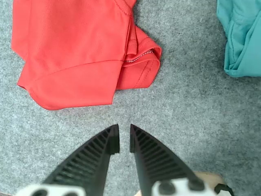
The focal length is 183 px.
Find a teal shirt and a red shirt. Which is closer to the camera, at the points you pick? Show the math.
Teal shirt: at (240, 36), depth: about 20.6 cm
Red shirt: at (78, 53), depth: about 23.1 cm
Compare the depths: 20.6 < 23.1
Closer: teal shirt
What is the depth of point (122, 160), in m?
0.255
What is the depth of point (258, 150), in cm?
22.6
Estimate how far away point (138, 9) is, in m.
0.232
